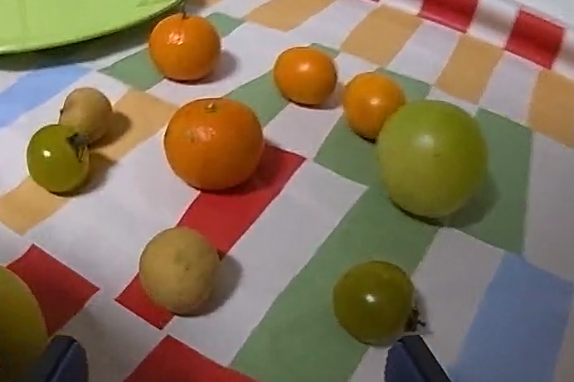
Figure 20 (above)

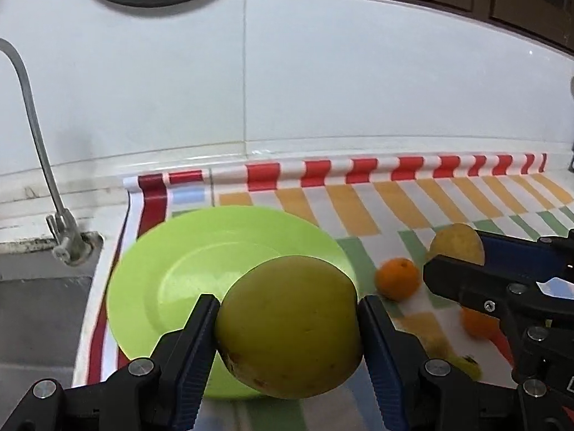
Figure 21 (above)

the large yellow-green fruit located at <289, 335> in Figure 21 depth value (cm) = 9.1
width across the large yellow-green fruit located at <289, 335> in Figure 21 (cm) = 4.5
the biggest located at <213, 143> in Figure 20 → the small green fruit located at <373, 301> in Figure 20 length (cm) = 8.8
